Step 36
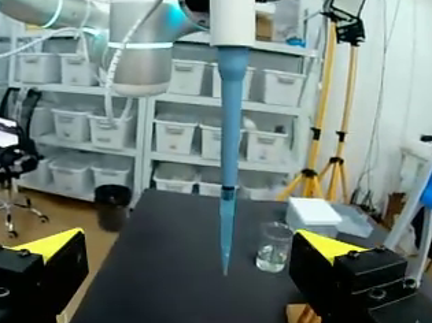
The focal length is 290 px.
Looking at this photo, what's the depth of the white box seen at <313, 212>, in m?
approximately 0.66 m

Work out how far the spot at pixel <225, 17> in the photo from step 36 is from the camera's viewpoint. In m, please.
approximately 0.13 m

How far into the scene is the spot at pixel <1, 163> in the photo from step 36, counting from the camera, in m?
approximately 1.38 m

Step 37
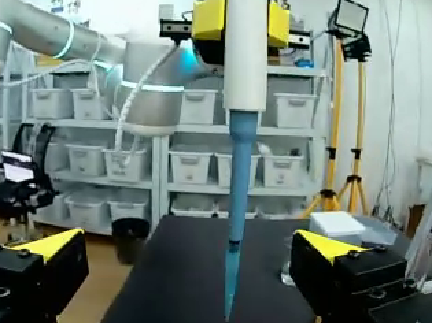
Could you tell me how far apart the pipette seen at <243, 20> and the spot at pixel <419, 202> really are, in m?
approximately 3.11 m

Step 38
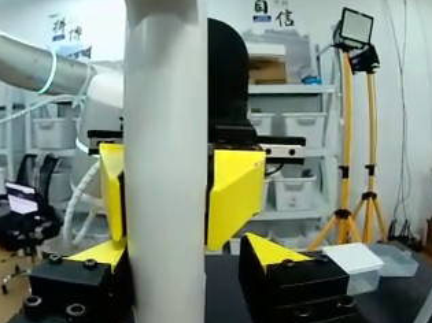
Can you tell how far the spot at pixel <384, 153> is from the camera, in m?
approximately 2.30 m

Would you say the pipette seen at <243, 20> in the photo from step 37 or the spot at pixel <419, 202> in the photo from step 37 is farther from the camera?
the spot at pixel <419, 202> in the photo from step 37

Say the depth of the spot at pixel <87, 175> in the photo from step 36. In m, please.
approximately 2.05 m

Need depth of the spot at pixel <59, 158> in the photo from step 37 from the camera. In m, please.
approximately 2.05 m

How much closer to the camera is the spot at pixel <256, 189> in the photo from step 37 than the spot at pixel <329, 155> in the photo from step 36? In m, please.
0.50 m

